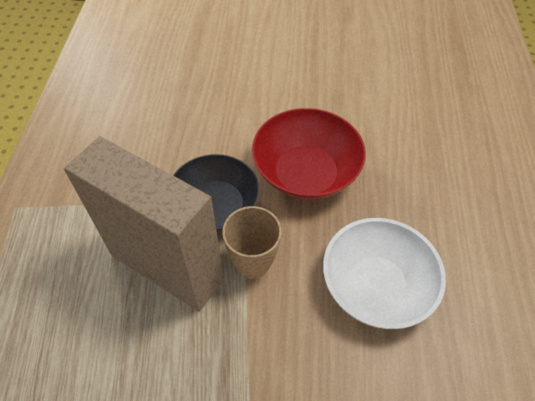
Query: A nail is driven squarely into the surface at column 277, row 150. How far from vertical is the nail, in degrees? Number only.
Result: 46
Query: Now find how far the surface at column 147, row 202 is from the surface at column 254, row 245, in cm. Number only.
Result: 18
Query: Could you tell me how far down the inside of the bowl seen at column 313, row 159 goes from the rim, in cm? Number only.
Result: 4
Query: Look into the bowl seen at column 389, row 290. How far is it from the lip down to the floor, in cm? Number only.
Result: 3
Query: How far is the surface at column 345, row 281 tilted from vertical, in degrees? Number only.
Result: 59
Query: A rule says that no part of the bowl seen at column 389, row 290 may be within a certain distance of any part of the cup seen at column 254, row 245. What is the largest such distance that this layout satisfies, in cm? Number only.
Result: 5
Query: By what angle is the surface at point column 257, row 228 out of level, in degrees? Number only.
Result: 81
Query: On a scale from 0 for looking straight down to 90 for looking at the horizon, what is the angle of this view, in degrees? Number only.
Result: 34
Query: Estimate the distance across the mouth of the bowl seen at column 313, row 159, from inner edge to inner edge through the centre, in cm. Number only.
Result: 13
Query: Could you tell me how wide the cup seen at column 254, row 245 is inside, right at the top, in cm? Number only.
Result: 5
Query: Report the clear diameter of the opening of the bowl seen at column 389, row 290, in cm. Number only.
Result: 12
